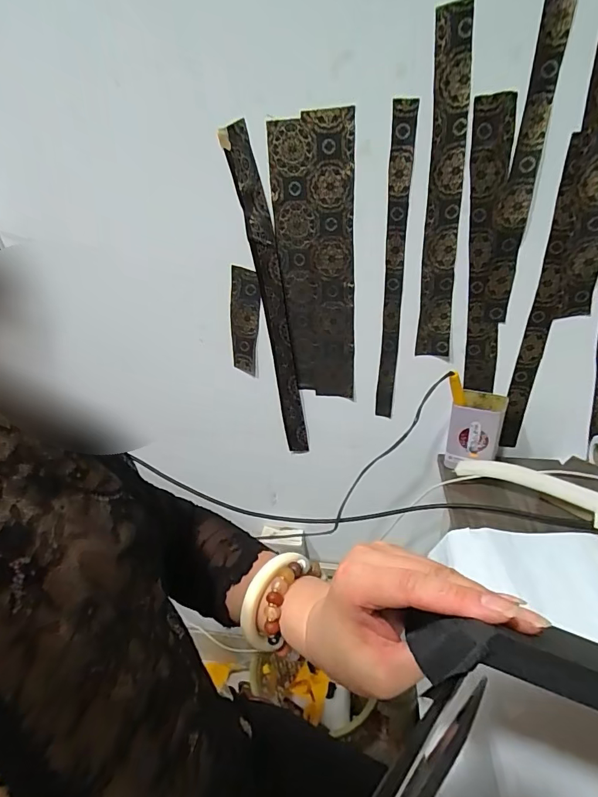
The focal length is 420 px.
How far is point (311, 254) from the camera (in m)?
0.632
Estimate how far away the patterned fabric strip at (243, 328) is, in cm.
69.4
